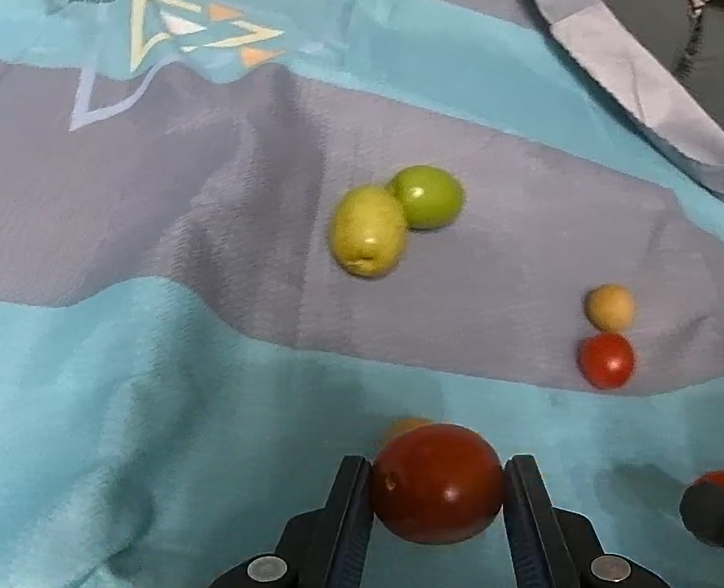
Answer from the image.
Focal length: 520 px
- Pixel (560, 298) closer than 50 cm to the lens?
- yep
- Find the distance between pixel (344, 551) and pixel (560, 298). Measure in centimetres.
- 22.3 cm
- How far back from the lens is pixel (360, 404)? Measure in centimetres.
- 20.2 cm
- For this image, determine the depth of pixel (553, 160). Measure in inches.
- 12.2 in
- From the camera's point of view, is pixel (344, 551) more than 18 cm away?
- nope
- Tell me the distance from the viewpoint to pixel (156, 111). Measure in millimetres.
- 257 mm
